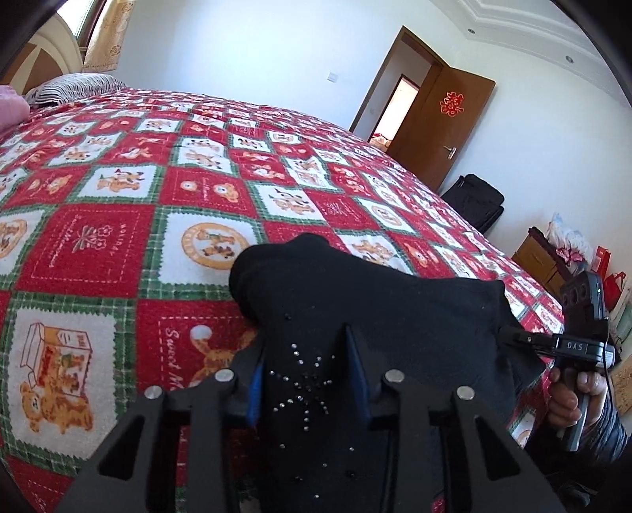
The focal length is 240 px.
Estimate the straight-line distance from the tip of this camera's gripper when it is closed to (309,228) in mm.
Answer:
138

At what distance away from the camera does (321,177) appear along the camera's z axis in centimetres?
39.6

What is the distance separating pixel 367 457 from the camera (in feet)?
0.243

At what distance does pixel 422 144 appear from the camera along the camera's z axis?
2.372m

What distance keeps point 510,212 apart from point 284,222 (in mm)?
2443

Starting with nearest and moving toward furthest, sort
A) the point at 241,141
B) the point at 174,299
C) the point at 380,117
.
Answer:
the point at 174,299, the point at 241,141, the point at 380,117

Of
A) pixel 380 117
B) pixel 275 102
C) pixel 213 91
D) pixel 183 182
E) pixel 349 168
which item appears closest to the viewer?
pixel 183 182

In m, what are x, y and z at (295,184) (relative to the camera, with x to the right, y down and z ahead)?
(-0.019, -0.121, 0.330)

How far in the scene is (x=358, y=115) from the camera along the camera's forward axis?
7.319 ft

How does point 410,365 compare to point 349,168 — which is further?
point 349,168

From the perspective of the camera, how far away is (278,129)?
0.622 m

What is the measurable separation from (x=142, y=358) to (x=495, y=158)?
9.275 ft

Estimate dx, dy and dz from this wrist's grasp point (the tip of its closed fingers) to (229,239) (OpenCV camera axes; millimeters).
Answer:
(-60, -57, 46)

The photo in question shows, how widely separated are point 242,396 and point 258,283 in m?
0.061

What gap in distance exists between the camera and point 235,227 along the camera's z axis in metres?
0.190

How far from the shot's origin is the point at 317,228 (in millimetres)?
252

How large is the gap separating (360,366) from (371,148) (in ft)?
3.646

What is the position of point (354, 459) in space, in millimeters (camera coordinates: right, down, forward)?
(18, 76, 73)

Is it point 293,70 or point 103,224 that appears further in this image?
point 293,70

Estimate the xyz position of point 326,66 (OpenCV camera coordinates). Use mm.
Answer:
(174, -1955, 1712)

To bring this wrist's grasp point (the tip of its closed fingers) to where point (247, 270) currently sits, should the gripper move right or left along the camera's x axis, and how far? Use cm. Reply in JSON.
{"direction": "left", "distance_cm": 3.1}

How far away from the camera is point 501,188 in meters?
1.713

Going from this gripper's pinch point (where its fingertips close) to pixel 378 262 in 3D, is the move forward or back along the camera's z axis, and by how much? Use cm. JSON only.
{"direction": "forward", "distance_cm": 11.6}

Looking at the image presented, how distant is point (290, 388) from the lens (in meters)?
0.089

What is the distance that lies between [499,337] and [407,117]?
327.8cm

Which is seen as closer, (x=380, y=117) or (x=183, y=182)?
(x=183, y=182)
